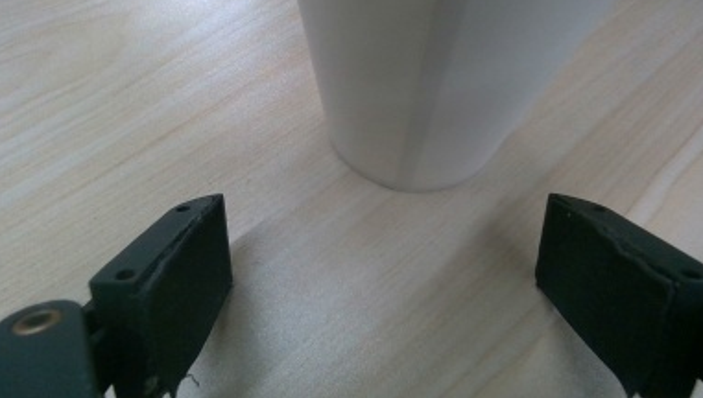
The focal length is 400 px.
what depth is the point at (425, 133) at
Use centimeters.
8.9cm.

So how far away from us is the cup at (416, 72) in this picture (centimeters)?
7.1cm.

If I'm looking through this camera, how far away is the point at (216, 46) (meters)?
0.143m.

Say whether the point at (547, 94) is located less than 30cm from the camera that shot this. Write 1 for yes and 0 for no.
1

